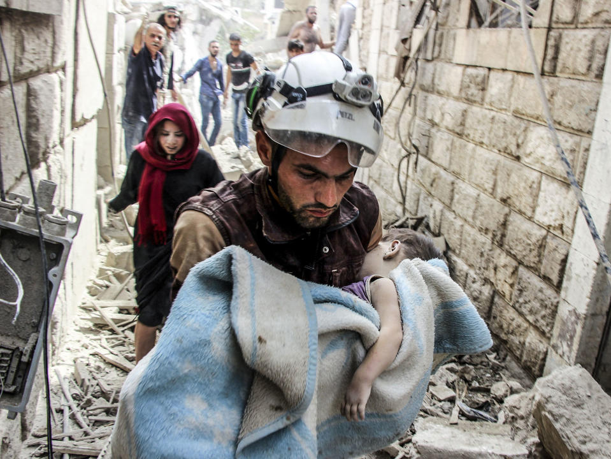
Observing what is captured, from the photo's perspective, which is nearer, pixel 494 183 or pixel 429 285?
pixel 429 285

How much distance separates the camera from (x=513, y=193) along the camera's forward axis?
4645 millimetres

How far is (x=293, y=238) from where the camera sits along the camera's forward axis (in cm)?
184

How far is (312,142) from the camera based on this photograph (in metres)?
1.68

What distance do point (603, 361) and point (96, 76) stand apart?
5268 millimetres

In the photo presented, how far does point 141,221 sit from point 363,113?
2.81 metres

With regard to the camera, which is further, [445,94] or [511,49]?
[445,94]

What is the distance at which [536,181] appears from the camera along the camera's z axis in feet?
14.2

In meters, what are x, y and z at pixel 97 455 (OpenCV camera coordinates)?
(-1.31, 1.43, 3.50)

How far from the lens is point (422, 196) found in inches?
268

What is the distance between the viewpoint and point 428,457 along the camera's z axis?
322 cm

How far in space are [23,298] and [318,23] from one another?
1811 centimetres

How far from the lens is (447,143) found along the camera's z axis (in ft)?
20.0

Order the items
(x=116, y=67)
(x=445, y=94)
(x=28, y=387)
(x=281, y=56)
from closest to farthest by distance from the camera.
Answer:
(x=28, y=387) → (x=445, y=94) → (x=116, y=67) → (x=281, y=56)

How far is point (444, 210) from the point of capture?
605 centimetres

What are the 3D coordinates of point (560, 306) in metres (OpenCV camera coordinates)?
(1.81, 0.55, 3.93)

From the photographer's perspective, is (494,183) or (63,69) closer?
(63,69)

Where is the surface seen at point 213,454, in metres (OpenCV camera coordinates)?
(-0.22, 0.55, 1.34)

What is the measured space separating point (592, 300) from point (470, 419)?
1273 mm

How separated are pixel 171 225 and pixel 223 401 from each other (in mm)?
2904

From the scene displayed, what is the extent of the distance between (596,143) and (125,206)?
11.6ft

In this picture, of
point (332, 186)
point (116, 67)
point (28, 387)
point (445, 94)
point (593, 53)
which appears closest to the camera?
point (332, 186)

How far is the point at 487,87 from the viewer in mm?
5188
